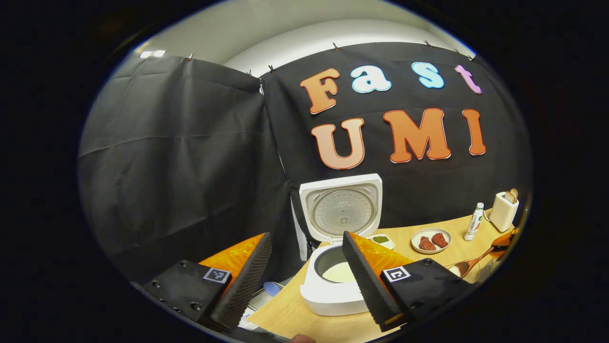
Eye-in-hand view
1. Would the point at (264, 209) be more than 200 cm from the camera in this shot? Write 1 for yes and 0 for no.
0
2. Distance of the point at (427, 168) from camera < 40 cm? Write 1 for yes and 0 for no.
0
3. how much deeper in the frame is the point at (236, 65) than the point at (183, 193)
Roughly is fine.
71 cm.
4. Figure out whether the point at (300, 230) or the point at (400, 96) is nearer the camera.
The point at (400, 96).
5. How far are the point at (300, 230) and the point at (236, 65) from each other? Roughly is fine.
205 cm.
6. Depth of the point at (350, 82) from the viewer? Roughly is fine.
75 cm.
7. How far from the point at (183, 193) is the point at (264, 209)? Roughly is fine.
52 cm.
